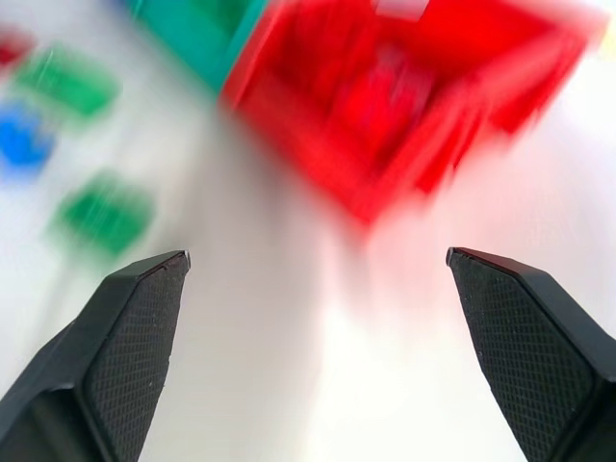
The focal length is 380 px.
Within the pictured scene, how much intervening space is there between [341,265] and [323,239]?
0.061 ft

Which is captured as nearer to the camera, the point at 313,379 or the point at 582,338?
the point at 582,338

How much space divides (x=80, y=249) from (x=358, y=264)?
0.466 feet

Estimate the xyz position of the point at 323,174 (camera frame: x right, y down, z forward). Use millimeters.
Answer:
(11, -29, 202)

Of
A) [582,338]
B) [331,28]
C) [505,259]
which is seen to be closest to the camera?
[582,338]

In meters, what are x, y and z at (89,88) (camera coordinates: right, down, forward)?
(-0.142, -0.094, 0.251)

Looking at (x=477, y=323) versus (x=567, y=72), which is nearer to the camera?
(x=477, y=323)

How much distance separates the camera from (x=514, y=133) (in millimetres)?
233

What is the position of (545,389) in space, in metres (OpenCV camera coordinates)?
(0.041, 0.027, 0.065)

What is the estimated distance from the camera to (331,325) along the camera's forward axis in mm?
184

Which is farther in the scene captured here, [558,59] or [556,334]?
[558,59]

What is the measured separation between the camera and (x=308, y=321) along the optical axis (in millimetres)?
185

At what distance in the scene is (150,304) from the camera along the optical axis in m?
0.077

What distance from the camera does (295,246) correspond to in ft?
0.687

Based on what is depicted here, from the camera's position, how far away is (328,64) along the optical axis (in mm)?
215

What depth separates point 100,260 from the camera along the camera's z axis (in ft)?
0.613

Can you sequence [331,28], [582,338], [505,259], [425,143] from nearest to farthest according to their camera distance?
[582,338], [505,259], [425,143], [331,28]

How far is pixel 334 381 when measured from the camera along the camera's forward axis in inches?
6.65

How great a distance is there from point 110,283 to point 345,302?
0.136 metres

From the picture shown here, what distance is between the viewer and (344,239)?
21.5cm

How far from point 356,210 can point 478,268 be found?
106mm

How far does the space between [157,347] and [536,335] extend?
2.88 inches

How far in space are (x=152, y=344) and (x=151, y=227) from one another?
0.445ft
